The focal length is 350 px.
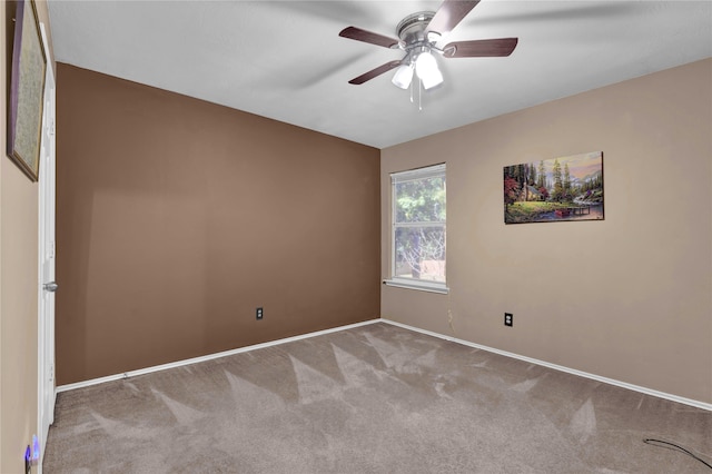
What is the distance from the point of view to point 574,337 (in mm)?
3012

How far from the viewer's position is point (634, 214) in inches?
106

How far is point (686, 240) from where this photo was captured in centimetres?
248

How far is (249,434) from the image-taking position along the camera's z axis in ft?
6.74

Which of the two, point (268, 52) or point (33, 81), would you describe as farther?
point (268, 52)

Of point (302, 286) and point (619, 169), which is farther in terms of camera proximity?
point (302, 286)

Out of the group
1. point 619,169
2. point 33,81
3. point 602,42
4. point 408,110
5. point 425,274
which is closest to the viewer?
point 33,81

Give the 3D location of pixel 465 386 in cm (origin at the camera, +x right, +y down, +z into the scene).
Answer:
(86, 117, 272)

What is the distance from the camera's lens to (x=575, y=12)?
6.44 feet

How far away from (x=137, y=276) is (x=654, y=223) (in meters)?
4.10

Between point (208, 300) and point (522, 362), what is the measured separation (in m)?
3.01

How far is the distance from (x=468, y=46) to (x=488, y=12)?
29 cm

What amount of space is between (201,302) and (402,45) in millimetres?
2700

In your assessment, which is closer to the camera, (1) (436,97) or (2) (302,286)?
(1) (436,97)

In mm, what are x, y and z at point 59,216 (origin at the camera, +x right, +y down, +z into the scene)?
(-2173, -151, 2539)

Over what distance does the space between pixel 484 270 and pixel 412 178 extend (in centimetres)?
153

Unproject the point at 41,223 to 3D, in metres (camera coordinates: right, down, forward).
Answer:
(-1.65, -0.07, 1.82)

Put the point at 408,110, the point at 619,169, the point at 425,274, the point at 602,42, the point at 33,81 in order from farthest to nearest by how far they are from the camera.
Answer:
the point at 425,274, the point at 408,110, the point at 619,169, the point at 602,42, the point at 33,81

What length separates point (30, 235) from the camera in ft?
4.78

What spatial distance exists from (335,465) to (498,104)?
316 centimetres

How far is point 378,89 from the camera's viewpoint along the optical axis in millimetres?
2965

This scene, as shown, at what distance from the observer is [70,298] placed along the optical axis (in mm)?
2580

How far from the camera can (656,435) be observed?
6.76 feet
